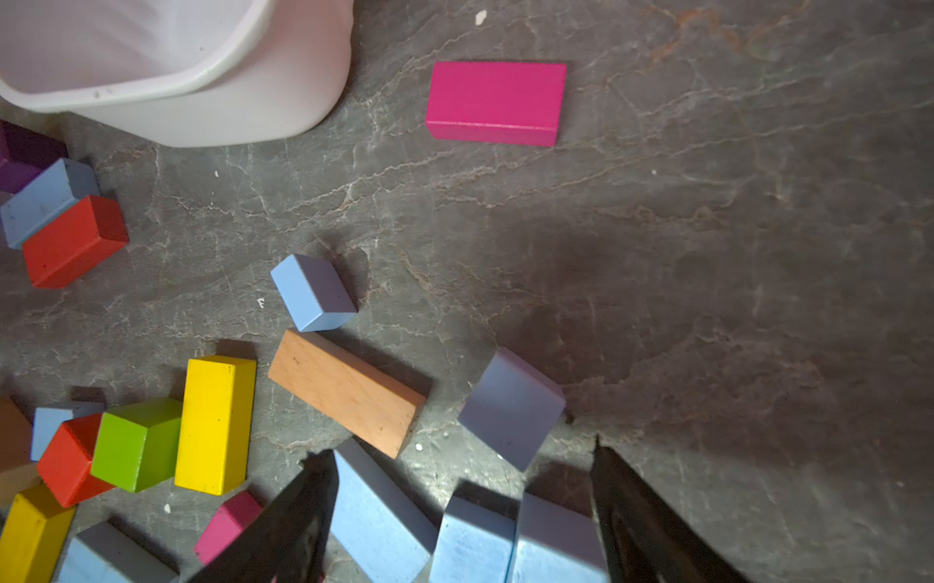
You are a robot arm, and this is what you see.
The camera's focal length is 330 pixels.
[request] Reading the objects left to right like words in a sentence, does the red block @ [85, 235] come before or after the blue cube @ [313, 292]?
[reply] Before
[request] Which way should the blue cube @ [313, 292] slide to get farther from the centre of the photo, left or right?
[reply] Left
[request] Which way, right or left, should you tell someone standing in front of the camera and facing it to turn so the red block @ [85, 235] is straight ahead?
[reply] Right
